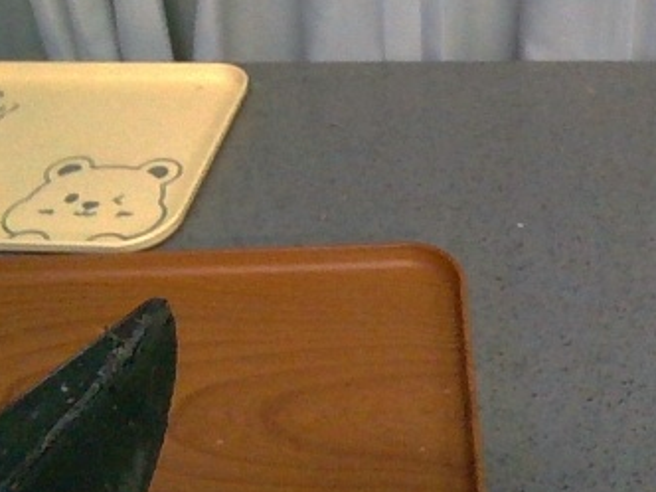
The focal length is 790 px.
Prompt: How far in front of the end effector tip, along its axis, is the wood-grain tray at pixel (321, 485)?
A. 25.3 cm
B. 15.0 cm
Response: B

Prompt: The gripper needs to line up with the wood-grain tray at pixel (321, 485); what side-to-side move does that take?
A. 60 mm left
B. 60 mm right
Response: A

